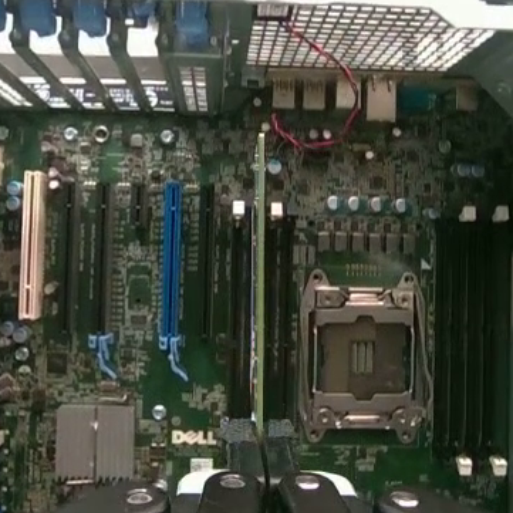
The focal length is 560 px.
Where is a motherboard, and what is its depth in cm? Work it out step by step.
Pixel: (220, 272)
Endpoints: (0, 317), (507, 299)
Size in pixels = sqrt((507 - 0)^2 + (317 - 299)^2) = 507 px
Actual size ≈ 30.6 cm
Depth = focal length * actual size / size in pixels = 560 * 30.6 / 507 = 33.8 cm
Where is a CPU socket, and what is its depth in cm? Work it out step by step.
Pixel: (363, 355)
Endpoints: (362, 427), (365, 287)
Size in pixels = sqrt((365 - 362)^2 + (427 - 287)^2) = 140 px
Actual size ≈ 8.3 cm
Depth = focal length * actual size / size in pixels = 560 * 8.3 / 140 = 33.2 cm
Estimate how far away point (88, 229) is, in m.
0.336
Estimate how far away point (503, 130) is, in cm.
34.6
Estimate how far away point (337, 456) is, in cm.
33.5
